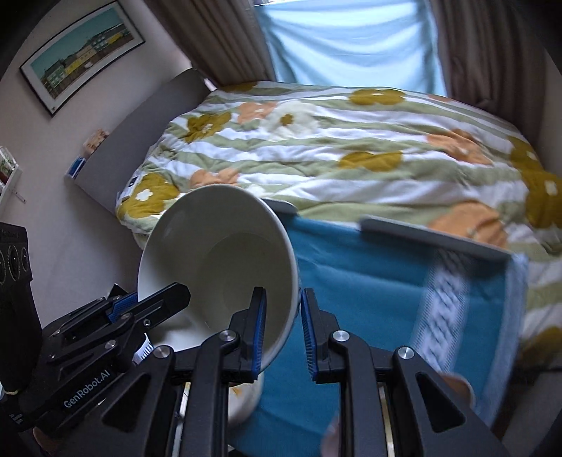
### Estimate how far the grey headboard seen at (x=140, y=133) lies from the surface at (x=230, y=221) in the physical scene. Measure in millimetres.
roughly 1247 millimetres

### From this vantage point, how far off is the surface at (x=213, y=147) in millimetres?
roughly 896 millimetres

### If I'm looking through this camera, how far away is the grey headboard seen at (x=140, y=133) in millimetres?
roughly 920 millimetres

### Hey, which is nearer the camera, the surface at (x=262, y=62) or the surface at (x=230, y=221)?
the surface at (x=230, y=221)

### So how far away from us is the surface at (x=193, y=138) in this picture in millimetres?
roughly 972 millimetres

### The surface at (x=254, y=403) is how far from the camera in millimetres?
roughly 208 millimetres

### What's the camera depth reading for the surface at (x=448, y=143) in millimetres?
roughly 515 millimetres

